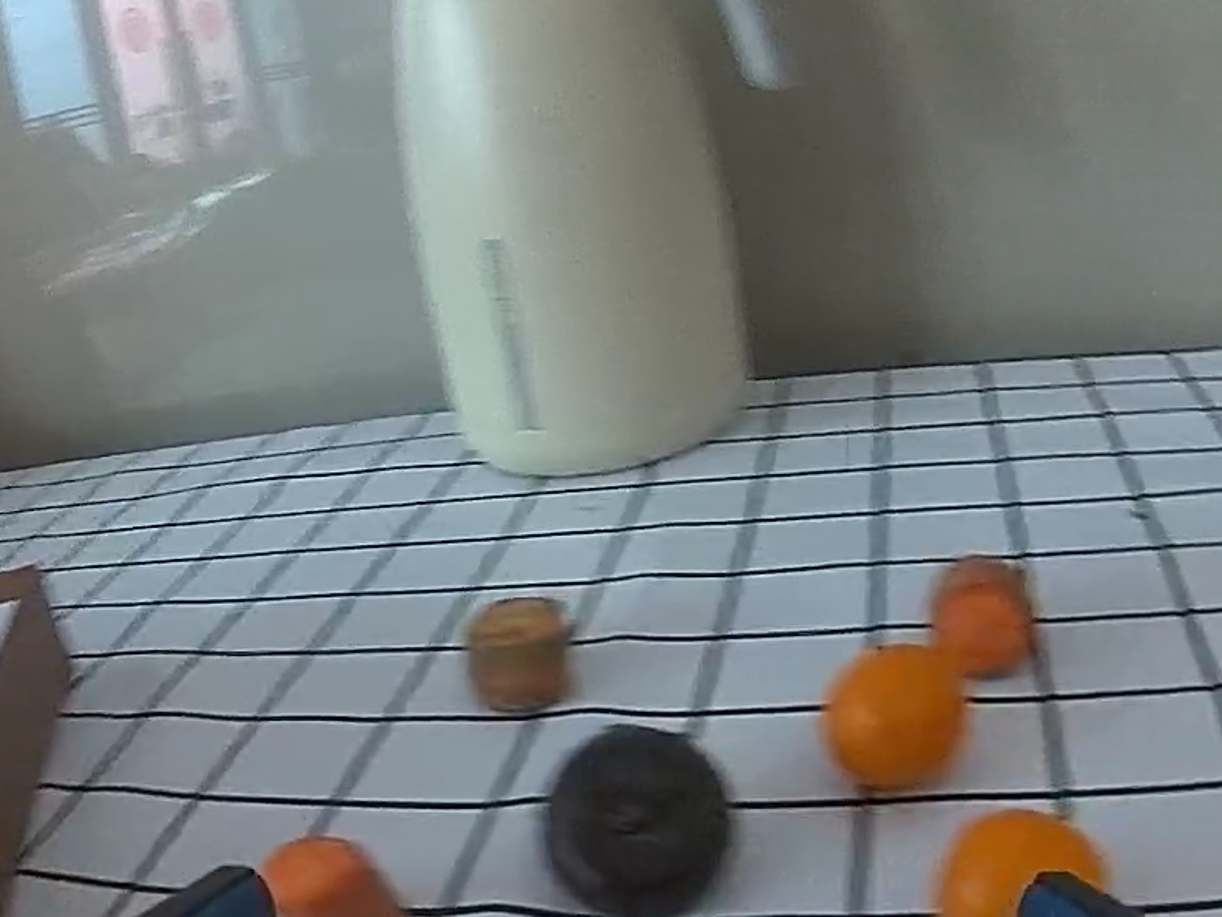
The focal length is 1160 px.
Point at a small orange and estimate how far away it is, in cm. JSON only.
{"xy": [894, 713], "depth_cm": 25.6}
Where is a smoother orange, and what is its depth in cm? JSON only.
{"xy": [980, 601], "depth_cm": 29.2}
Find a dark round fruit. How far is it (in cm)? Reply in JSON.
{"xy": [638, 803], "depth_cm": 24.2}
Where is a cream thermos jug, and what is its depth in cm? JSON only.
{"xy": [560, 169], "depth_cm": 41.7}
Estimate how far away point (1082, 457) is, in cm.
41.7
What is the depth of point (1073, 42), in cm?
46.9
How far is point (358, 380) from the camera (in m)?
0.625
